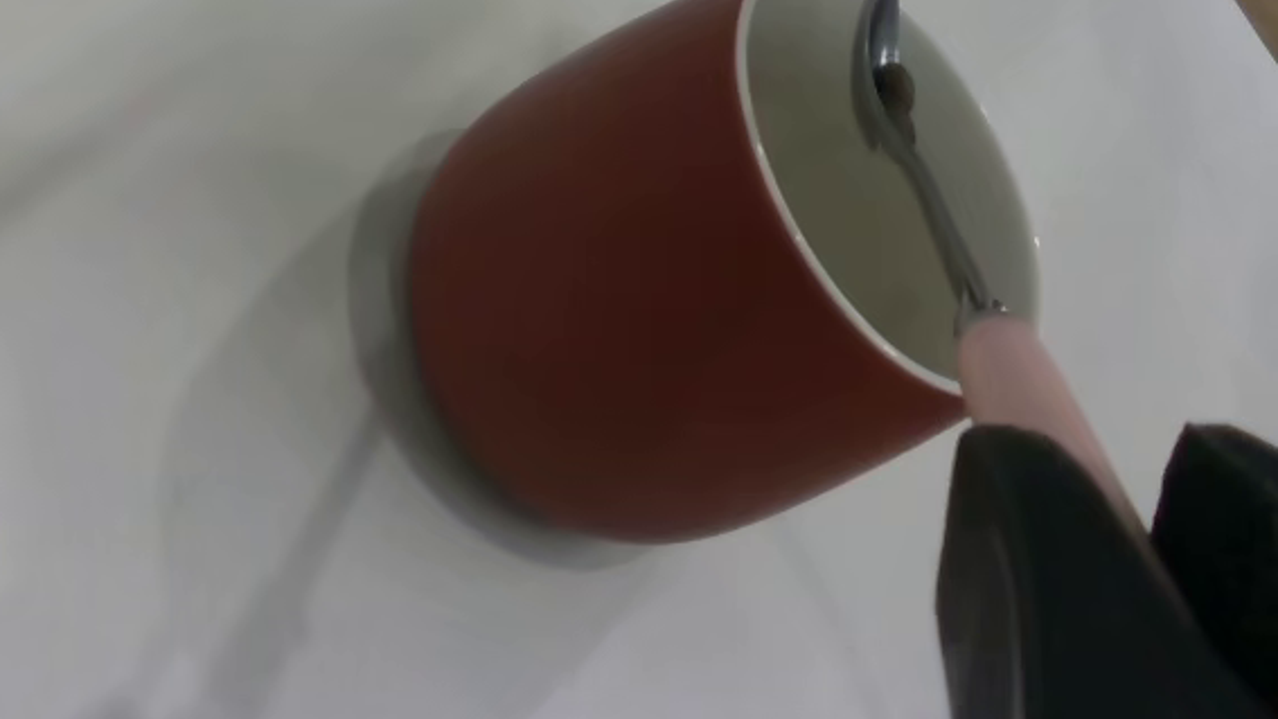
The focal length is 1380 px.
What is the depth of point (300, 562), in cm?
22.5
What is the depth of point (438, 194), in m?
0.25
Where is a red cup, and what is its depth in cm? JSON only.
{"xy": [643, 352], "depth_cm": 21.6}
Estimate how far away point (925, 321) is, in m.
0.24
